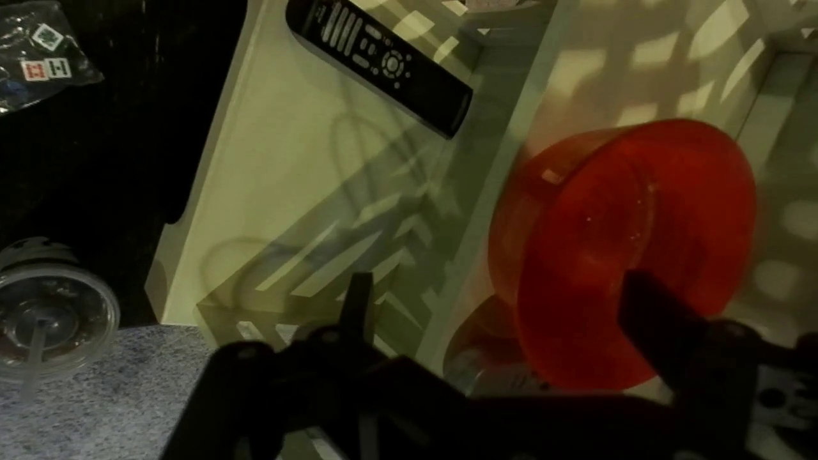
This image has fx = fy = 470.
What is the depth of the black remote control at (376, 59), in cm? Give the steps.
Real size ≈ 5.5 cm
Edge pixels: (364, 80), (394, 33)
Size in pixels = √((394 - 364)² + (80 - 33)²) = 56 px
Depth = focal length · real size / size in pixels = 470 · 5.5 / 56 = 46.2 cm
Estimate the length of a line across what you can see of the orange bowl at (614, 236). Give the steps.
Real size ≈ 11.4 cm
Edge pixels: (491, 278), (753, 238)
Size in pixels = √((753 - 491)² + (278 - 238)²) = 265 px
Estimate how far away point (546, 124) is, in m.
0.212
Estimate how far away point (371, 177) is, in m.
0.534
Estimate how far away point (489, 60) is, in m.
0.551
